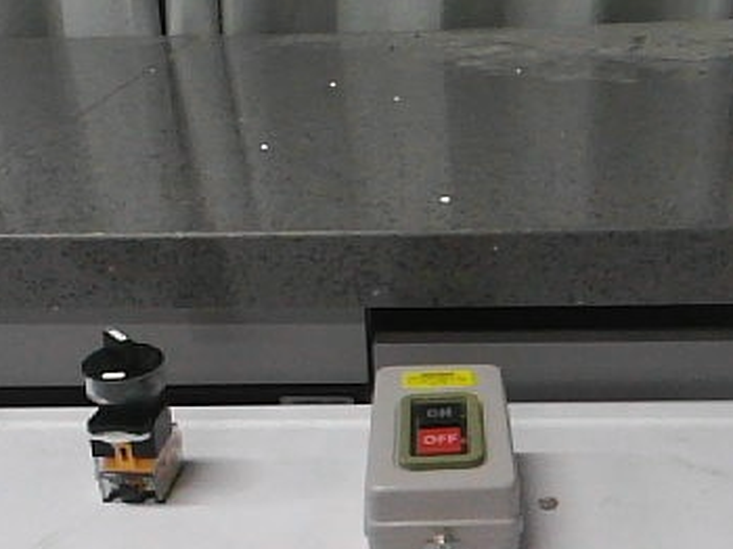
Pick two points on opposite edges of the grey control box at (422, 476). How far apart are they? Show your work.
True size ≈ 5.6 cm
Edge pixels: (367, 476), (518, 476)
Apparent size = 518 - 367 = 151 px
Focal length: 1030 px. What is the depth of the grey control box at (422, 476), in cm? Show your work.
Depth = focal length * true size / apparent size = 1030 * 5.6 / 151 = 38.2 cm
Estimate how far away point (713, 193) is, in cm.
51.9
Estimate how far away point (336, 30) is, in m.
1.114
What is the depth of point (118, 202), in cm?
54.4
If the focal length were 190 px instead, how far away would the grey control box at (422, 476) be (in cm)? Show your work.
Depth = focal length * true size / apparent size = 190 * 5.6 / 151 = 7.0 cm
